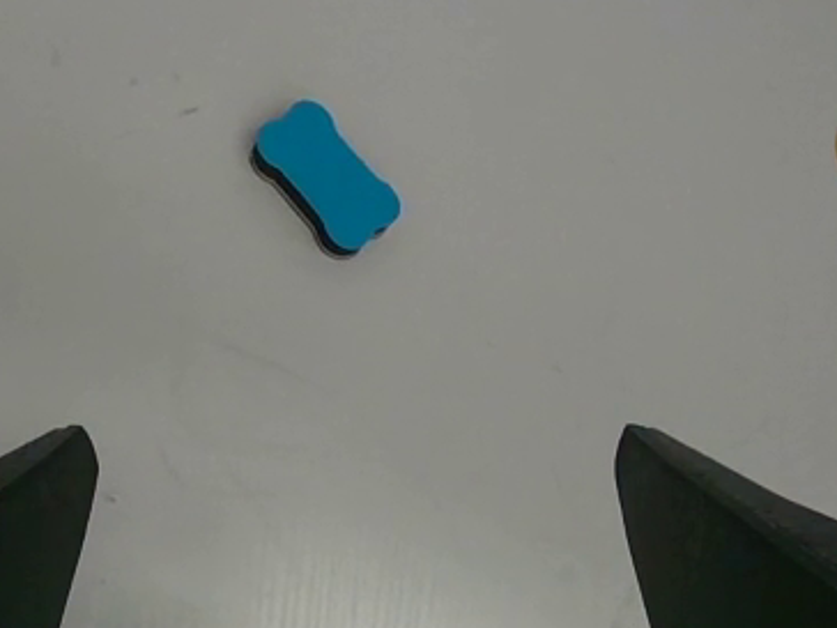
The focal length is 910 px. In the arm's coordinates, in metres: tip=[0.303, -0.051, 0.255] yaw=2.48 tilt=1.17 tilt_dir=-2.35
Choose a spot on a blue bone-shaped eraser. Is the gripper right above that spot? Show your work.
Blue bone-shaped eraser: at (302, 155)
Spot straight below the gripper: (200, 536)
Error right in the image ~ 0.036 m
Error up in the image ~ 0.171 m
Image right, in the arm's axes = (cos(yaw), sin(yaw)) = (cos(2.48), sin(2.48)) = (-0.789, 0.614)
Image up, in the arm's axes = (-sin(yaw), cos(yaw)) = (-0.614, -0.789)
Move = error right * image right + error up * image up = 0.036 * (-0.789, 0.614) + 0.171 * (-0.614, -0.789) = (-0.133, -0.113) m
Goal = tip + move = (0.303, -0.051) + (-0.133, -0.113) = (0.170, -0.164) m
Length of the move = sqrt((-0.133)**2 + (-0.113)**2) = 0.175 m
Lined up (within 0.02 m)? 0.175 >= 0.02, so no
